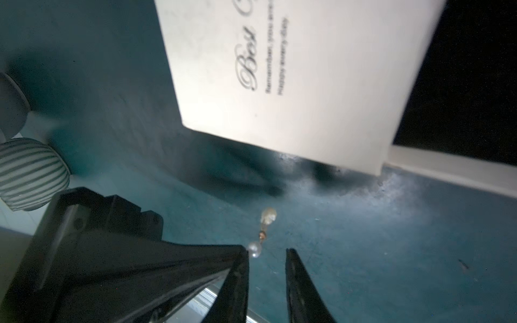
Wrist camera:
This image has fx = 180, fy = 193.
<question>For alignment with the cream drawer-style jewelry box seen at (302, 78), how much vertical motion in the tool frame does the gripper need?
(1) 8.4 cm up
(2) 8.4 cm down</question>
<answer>1</answer>
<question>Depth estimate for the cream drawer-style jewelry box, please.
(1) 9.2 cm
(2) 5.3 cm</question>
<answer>2</answer>
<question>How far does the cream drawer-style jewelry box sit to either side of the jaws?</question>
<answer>1.2 cm right</answer>
